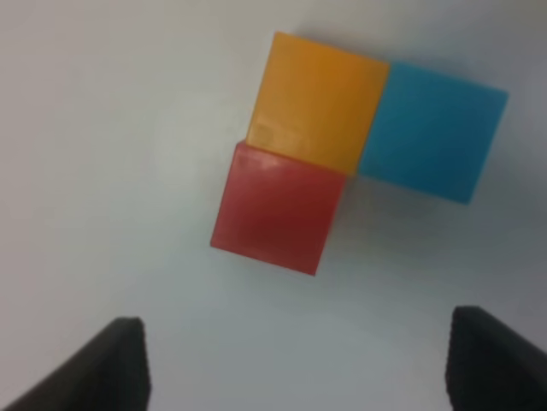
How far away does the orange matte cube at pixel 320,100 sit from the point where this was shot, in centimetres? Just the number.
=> 17.7
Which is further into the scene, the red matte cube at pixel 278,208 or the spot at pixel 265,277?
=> spot at pixel 265,277
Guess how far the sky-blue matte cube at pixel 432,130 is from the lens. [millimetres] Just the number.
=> 178
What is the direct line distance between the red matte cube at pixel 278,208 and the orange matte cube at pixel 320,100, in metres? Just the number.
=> 0.041
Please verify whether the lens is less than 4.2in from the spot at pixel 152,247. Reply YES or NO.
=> NO
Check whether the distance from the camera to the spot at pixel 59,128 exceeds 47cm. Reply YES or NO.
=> NO
